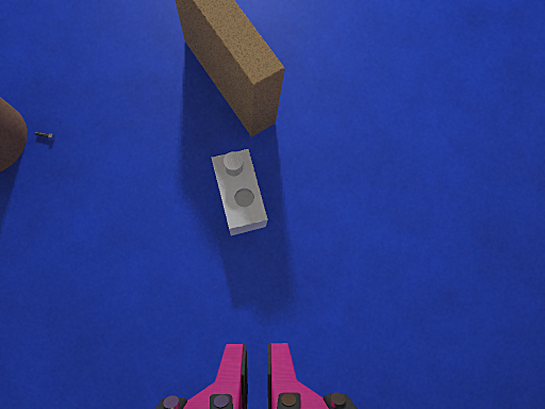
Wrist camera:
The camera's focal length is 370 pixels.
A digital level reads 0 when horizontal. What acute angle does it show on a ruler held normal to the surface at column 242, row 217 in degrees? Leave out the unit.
90
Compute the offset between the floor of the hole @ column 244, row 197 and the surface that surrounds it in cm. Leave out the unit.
0.8
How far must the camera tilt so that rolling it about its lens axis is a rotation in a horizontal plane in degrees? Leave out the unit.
14
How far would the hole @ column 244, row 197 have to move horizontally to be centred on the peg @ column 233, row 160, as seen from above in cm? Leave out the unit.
3.2
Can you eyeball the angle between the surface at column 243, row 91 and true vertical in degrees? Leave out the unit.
0
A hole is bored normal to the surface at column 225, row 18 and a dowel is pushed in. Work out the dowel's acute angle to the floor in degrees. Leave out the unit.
90
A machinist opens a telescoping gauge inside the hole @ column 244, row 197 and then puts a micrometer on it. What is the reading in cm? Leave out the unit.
1.9
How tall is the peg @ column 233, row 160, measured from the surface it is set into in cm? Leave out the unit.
1.8
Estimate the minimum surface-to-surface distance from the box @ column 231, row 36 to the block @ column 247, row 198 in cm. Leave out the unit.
3.0
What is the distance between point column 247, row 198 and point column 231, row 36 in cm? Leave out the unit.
14.5
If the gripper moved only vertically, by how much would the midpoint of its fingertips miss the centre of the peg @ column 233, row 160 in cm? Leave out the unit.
14.8
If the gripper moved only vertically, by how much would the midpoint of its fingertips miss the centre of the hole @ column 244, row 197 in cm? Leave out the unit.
11.7
